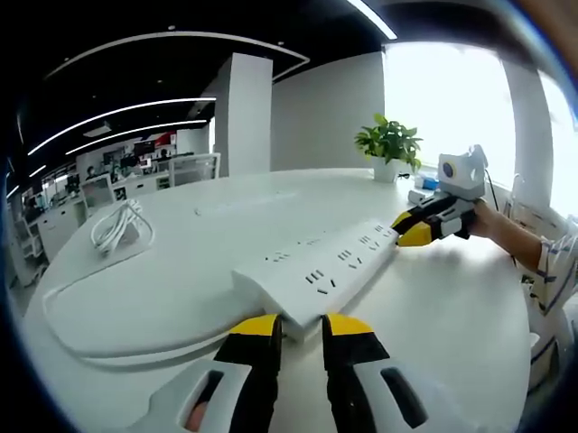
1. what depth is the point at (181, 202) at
48.2 centimeters
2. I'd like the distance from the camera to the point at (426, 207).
25.0 centimeters
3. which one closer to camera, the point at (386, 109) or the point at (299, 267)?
The point at (299, 267)
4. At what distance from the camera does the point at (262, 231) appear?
30.3 centimeters
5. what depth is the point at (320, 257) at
16.2 centimeters
